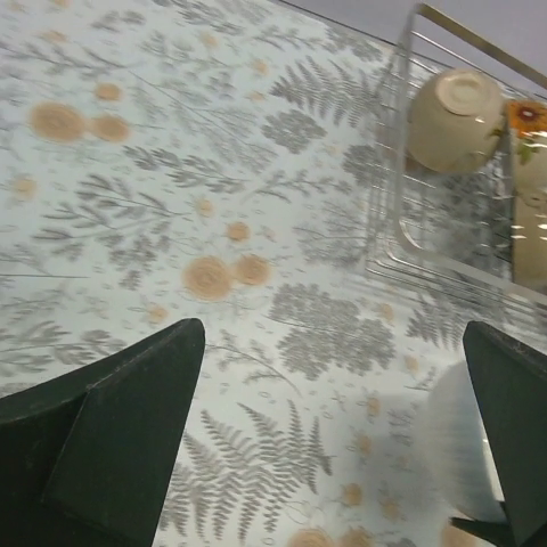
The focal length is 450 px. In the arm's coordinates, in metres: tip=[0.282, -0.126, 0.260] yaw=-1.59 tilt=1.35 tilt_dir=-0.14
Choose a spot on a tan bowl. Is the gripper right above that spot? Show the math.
Tan bowl: pixel (456, 111)
Going straight down, the gripper lands at: (188, 417)
Error right in the picture: about 0.196 m
Error up in the picture: about 0.298 m
Picture right, in the arm's axes = (cos(yaw), sin(yaw)) = (cos(-1.59), sin(-1.59)) = (-0.019, -1.000)
Picture up, in the arm's axes = (-sin(yaw), cos(yaw)) = (1.000, -0.019)
Move = error right * picture right + error up * picture up = 0.196 * (-0.019, -1.000) + 0.298 * (1.000, -0.019) = (0.294, -0.202) m
Goal = tip + move = (0.282, -0.126) + (0.294, -0.202) = (0.576, -0.328) m
Distance to move = sqrt(0.294^2 + (-0.202)^2) = 0.357 m
Lined up (within 0.02 m)? 0.357 >= 0.02, so no
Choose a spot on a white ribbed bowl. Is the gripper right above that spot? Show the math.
White ribbed bowl: pixel (451, 443)
Going straight down, the gripper lands at: (188, 417)
Error right in the picture: about 0.140 m
Error up in the picture: about -0.021 m
Picture right, in the arm's axes = (cos(yaw), sin(yaw)) = (cos(-1.59), sin(-1.59)) = (-0.019, -1.000)
Picture up, in the arm's axes = (-sin(yaw), cos(yaw)) = (1.000, -0.019)
Move = error right * picture right + error up * picture up = 0.140 * (-0.019, -1.000) + (-0.021) * (1.000, -0.019) = (-0.024, -0.140) m
Goal = tip + move = (0.282, -0.126) + (-0.024, -0.140) = (0.258, -0.266) m
Distance to move = sqrt((-0.024)^2 + (-0.140)^2) = 0.142 m
Lined up (within 0.02 m)? 0.142 >= 0.02, so no
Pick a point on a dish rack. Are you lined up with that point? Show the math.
Dish rack: pixel (439, 228)
Going straight down, the gripper lands at: (188, 417)
Error right in the picture: about 0.254 m
Error up in the picture: about 0.233 m
Picture right, in the arm's axes = (cos(yaw), sin(yaw)) = (cos(-1.59), sin(-1.59)) = (-0.019, -1.000)
Picture up, in the arm's axes = (-sin(yaw), cos(yaw)) = (1.000, -0.019)
Move = error right * picture right + error up * picture up = 0.254 * (-0.019, -1.000) + 0.233 * (1.000, -0.019) = (0.228, -0.258) m
Goal = tip + move = (0.282, -0.126) + (0.228, -0.258) = (0.510, -0.384) m
Distance to move = sqrt(0.228^2 + (-0.258)^2) = 0.344 m
Lined up (within 0.02 m)? 0.344 >= 0.02, so no
